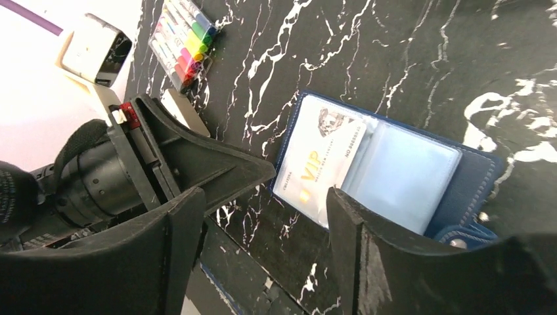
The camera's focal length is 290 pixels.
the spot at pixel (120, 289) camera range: 71 millimetres
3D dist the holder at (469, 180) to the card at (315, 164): 107 millimetres
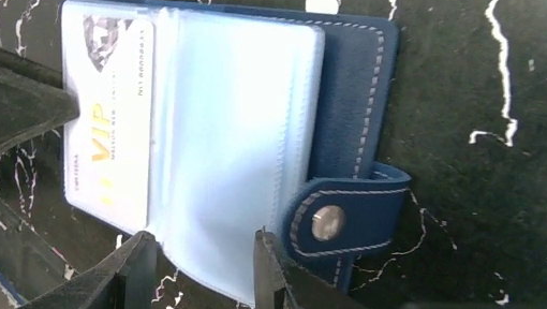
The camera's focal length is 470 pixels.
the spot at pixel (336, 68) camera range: 139 millimetres
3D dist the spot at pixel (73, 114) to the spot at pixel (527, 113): 170 millimetres
